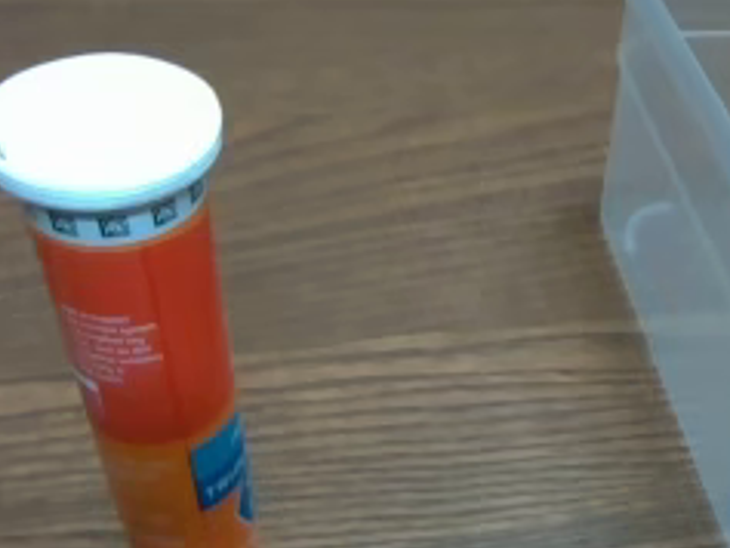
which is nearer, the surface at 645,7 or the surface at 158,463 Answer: surface at 158,463
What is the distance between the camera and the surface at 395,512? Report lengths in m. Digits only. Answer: 0.264
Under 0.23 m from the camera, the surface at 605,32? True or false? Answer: False.
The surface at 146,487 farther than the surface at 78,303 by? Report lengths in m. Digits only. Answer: 0.034
